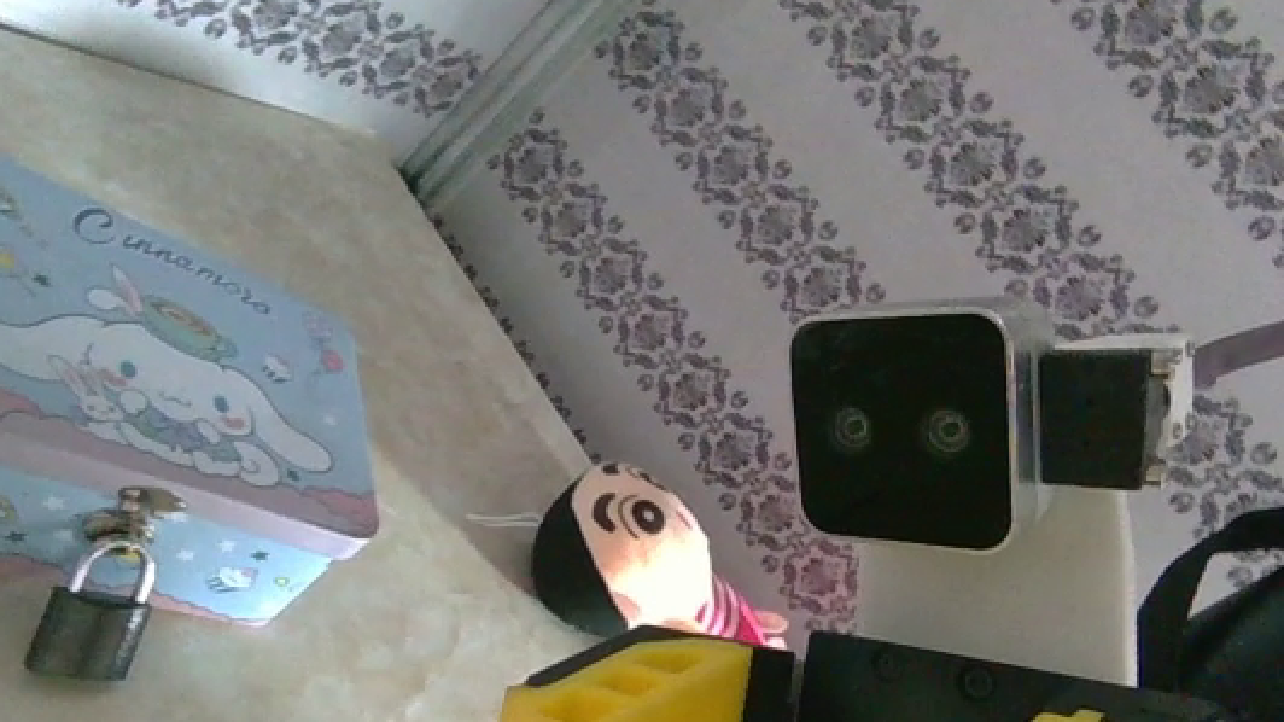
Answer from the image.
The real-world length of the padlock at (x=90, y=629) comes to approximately 50 mm.
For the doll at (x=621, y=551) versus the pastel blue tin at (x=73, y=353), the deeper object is the doll.
